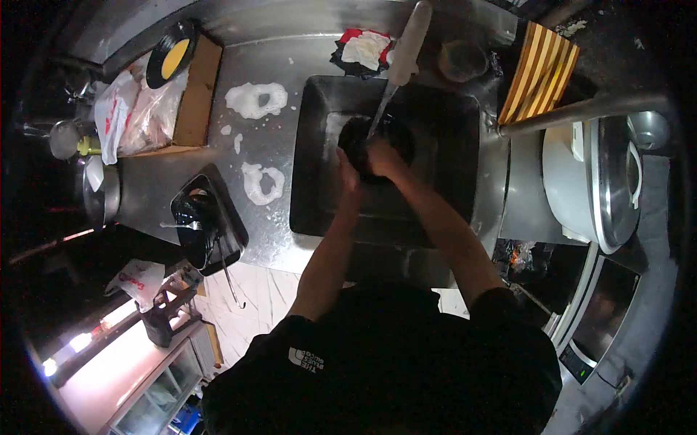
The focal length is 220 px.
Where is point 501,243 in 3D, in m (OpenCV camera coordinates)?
(0.710, 0.159, 0.818)

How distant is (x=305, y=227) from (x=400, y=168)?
472 mm

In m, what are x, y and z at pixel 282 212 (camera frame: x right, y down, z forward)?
(-0.155, 0.009, 0.536)

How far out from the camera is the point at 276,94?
490 millimetres

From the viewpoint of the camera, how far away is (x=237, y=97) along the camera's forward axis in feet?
1.631

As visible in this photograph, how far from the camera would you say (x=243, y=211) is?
54.4cm

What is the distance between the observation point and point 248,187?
1.744ft

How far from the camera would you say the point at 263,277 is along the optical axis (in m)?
1.445

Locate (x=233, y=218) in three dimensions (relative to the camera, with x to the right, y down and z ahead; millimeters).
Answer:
(-295, 27, 538)

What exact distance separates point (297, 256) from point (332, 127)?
0.516 m

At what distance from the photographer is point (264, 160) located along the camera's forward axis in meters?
0.522

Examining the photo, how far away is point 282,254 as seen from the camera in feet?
1.807

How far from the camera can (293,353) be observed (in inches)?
8.65

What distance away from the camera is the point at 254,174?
1.727 feet

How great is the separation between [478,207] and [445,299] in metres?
0.260

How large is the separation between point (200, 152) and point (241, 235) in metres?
0.274
